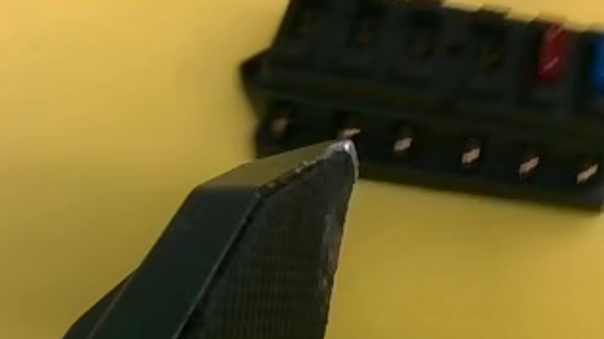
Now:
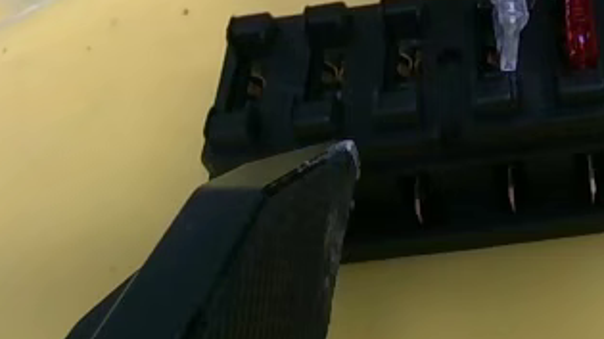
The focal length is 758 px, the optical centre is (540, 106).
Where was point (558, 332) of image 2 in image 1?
[474, 262]
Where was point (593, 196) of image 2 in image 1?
[524, 174]
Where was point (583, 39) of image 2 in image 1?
[551, 65]
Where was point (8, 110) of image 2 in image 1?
out of view
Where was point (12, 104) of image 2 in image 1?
out of view
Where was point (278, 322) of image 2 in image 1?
on the gripper
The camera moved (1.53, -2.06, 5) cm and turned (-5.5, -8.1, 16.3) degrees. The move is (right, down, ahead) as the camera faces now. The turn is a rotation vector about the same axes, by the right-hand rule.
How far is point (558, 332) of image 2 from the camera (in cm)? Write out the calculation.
Match in image 1: (474, 262)
Lens distortion: small
Without the rotation = (474, 262) rotated by (5.5, 8.1, -16.3) degrees = (616, 185)
Shift in y = 185 - 332 = -147 px
Pixels from centre = 185 - 106 = 79 px
Depth = (focal length * move down - pixels from centre * move ahead) / shift = (758 * (-2.06) - 79 * 5) / (-147) = (-1561.48 - 395) / (-147) = -1956.48 / (-147) = 13.3 cm
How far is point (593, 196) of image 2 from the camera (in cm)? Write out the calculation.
Match in image 1: (524, 174)
Lens distortion: small
Without the rotation = (524, 174) rotated by (5.5, 8.1, -16.3) degrees = (640, 89)
Shift in y = 89 - 196 = -107 px
Pixels from centre = 89 - 106 = -17 px
Depth = (focal length * move down - pixels from centre * move ahead) / shift = (758 * (-2.06) - (-17) * 5) / (-107) = (-1561.48 - (-85)) / (-107) = -1476.48 / (-107) = 13.8 cm
